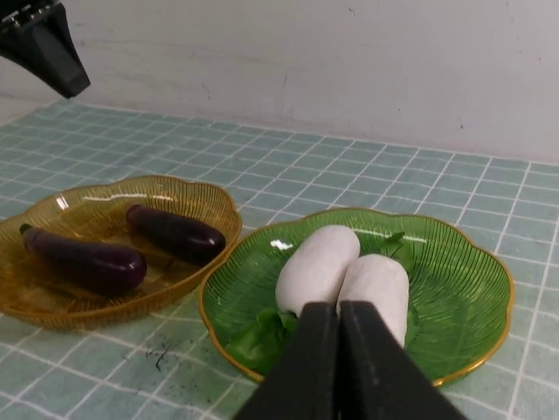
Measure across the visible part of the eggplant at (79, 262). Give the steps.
Real size ≈ 3.9 cm
Opposite edges: (75, 283), (85, 241)
Size in pixels = √((85 − 75)² + (283 − 241)²) = 43 px
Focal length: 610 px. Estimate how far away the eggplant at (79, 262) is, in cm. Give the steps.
Distance from the camera = focal length × real size ÷ size in pixels = 610 × 3.9 ÷ 43 = 55.3 cm
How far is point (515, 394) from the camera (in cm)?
42.8
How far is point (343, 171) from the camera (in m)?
0.78
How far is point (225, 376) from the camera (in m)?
0.46
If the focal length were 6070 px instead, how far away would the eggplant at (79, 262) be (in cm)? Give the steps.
Distance from the camera = focal length × real size ÷ size in pixels = 6070 × 3.9 ÷ 43 = 550.5 cm
